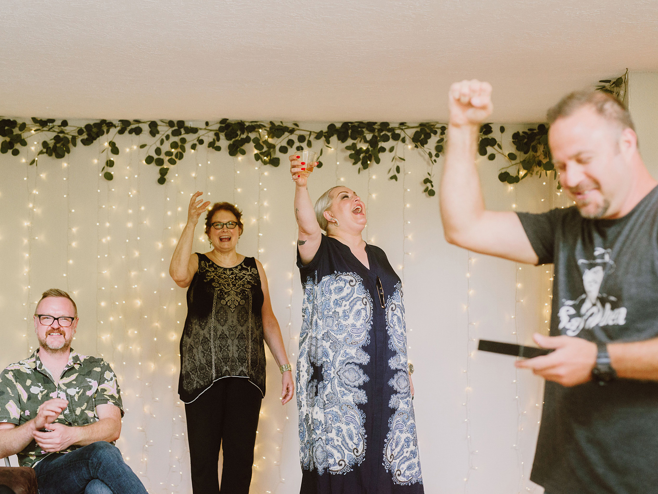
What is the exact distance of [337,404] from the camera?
222cm

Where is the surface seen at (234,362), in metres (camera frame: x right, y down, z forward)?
(-0.48, 0.58, 2.91)

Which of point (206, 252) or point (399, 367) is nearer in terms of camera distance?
point (399, 367)

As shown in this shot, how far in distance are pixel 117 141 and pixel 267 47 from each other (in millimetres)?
1561

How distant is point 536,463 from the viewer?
44.3 inches

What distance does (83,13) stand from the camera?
218cm

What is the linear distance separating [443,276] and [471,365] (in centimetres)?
57

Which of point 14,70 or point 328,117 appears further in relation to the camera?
point 328,117

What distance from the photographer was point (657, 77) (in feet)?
8.98

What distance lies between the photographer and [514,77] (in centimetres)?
282

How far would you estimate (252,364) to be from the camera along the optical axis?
294 centimetres

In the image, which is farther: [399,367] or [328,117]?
[328,117]

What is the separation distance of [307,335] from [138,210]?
1731 millimetres

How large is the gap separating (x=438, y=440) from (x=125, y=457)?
6.26 feet

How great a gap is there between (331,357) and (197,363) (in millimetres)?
955

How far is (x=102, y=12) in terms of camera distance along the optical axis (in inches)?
85.4

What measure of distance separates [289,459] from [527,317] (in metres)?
1.71

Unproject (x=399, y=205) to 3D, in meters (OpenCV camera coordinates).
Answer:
(0.44, -0.26, 3.61)

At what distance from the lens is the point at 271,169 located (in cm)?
359

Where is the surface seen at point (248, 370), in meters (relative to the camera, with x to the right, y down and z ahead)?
(-0.41, 0.62, 2.91)

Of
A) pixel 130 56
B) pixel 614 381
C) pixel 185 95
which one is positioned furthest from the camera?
pixel 185 95

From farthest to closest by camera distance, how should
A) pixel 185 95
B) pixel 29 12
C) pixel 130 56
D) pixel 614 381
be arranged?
pixel 185 95
pixel 130 56
pixel 29 12
pixel 614 381

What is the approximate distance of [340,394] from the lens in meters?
2.22
